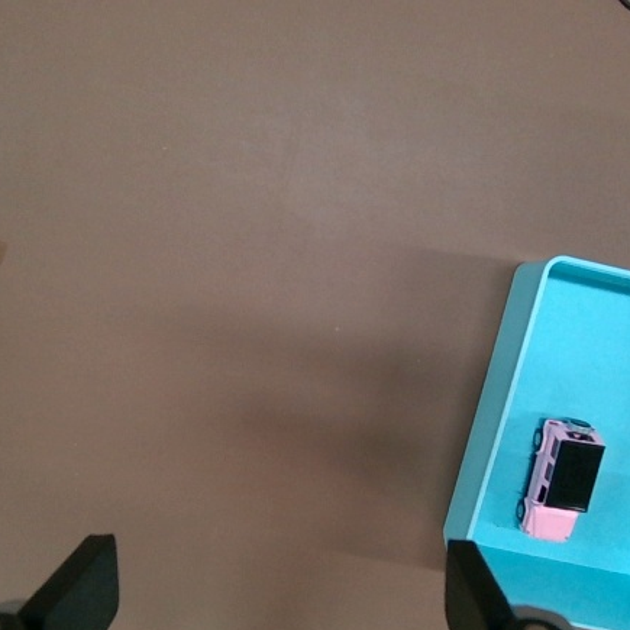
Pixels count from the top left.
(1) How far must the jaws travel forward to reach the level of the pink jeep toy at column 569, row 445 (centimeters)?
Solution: About 35.4 cm along the axis.
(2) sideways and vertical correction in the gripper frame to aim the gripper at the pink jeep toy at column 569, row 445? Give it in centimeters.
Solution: Move the gripper 24.6 cm to the right and 7.2 cm down.
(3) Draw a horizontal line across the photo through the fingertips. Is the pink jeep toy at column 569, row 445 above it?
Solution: Yes.
